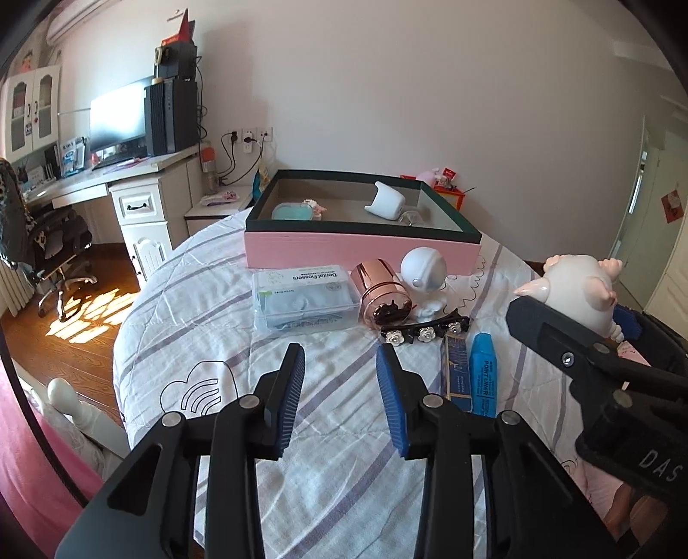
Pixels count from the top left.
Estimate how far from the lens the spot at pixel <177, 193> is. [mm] 992
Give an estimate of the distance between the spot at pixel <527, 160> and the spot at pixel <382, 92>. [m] 1.112
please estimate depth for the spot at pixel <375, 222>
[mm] 417
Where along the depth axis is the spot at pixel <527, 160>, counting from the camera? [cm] 134.1
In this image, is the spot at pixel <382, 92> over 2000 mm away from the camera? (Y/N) N
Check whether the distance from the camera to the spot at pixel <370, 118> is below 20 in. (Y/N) N
